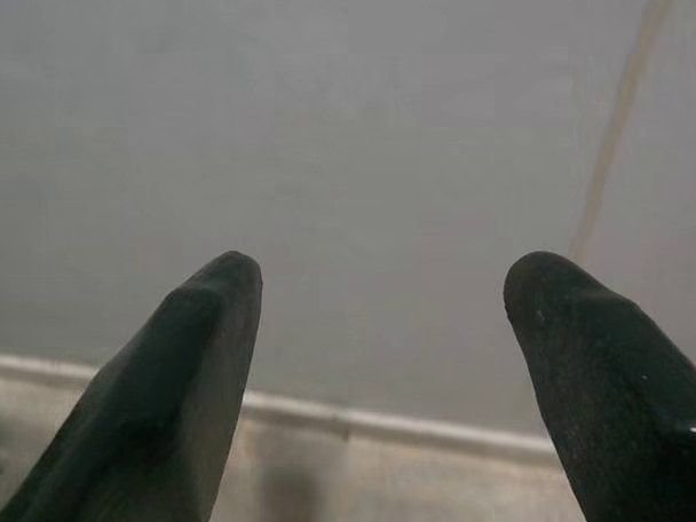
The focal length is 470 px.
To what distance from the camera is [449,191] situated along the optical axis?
0.282 m

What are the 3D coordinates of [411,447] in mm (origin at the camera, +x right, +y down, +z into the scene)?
(99, 289, 726)

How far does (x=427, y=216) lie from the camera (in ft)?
0.995

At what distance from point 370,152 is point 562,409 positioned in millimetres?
212

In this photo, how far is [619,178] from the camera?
253 mm

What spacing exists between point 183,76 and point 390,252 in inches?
7.04

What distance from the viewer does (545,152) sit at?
0.248 m

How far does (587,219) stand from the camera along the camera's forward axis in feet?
0.920

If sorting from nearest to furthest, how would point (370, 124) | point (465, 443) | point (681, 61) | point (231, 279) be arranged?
1. point (231, 279)
2. point (681, 61)
3. point (370, 124)
4. point (465, 443)

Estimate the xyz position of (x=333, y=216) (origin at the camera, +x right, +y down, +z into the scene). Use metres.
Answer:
(-0.010, -0.030, 0.321)

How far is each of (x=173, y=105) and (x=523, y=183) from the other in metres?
0.207

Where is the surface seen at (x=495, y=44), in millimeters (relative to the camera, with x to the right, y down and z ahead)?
(66, -97, 205)

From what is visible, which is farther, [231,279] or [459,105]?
[459,105]

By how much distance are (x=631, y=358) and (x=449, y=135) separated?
0.667 ft

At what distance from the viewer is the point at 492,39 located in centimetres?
20.4

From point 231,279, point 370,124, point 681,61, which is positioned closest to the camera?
point 231,279

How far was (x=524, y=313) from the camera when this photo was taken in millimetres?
93

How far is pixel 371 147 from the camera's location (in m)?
0.264

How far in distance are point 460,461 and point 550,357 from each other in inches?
27.63

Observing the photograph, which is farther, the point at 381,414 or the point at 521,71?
the point at 381,414

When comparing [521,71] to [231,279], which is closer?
[231,279]

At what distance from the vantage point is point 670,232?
27.7cm

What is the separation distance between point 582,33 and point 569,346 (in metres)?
0.178
